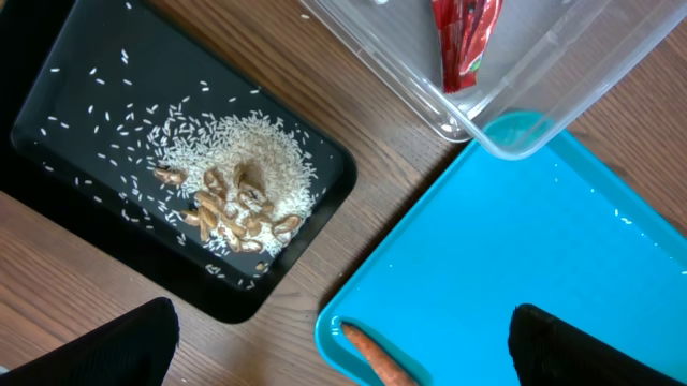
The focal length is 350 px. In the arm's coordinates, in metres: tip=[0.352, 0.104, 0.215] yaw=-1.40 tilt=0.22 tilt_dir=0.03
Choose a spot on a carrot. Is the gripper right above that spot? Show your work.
Carrot: at (376, 358)
Going straight down, the gripper lands at: (335, 173)
Error right in the picture ≈ 0.041 m
Error up in the picture ≈ -0.182 m
Picture right, in the arm's axes = (cos(yaw), sin(yaw)) = (cos(-1.40), sin(-1.40)) = (0.170, -0.985)
Picture up, in the arm's axes = (-sin(yaw), cos(yaw)) = (0.985, 0.170)
Move = error right × picture right + error up × picture up = 0.041 × (0.170, -0.985) + (-0.182) × (0.985, 0.170) = (-0.172, -0.071) m
Goal = tip + move = (0.352, 0.104) + (-0.172, -0.071) = (0.180, 0.033) m
Length of the move = √((-0.172)² + (-0.071)²) = 0.186 m
Lined up (within 0.02 m)? 0.186 ≥ 0.02, so no
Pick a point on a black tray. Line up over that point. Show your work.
Black tray: at (68, 35)
Going straight down, the gripper lands at: (335, 173)
Error right in the picture ≈ -0.214 m
Error up in the picture ≈ 0.109 m
Picture right, in the arm's axes = (cos(yaw), sin(yaw)) = (cos(-1.40), sin(-1.40)) = (0.170, -0.985)
Picture up, in the arm's axes = (-sin(yaw), cos(yaw)) = (0.985, 0.170)
Move = error right × picture right + error up × picture up = -0.214 × (0.170, -0.985) + 0.109 × (0.985, 0.170) = (0.071, 0.229) m
Goal = tip + move = (0.352, 0.104) + (0.071, 0.229) = (0.423, 0.333) m
Length of the move = √(0.071² + 0.229²) = 0.240 m
Lined up before moving (within 0.02 m)? 0.240 ≥ 0.02, so no
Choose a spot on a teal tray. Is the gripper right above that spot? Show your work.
Teal tray: at (528, 231)
Going straight down, the gripper lands at: (335, 173)
Error right in the picture ≈ 0.181 m
Error up in the picture ≈ -0.053 m
Picture right, in the arm's axes = (cos(yaw), sin(yaw)) = (cos(-1.40), sin(-1.40)) = (0.170, -0.985)
Picture up, in the arm's axes = (-sin(yaw), cos(yaw)) = (0.985, 0.170)
Move = error right × picture right + error up × picture up = 0.181 × (0.170, -0.985) + (-0.053) × (0.985, 0.170) = (-0.021, -0.187) m
Goal = tip + move = (0.352, 0.104) + (-0.021, -0.187) = (0.331, -0.083) m
Length of the move = √((-0.021)² + (-0.187)²) = 0.188 m
Lined up (within 0.02 m)? 0.188 ≥ 0.02, so no
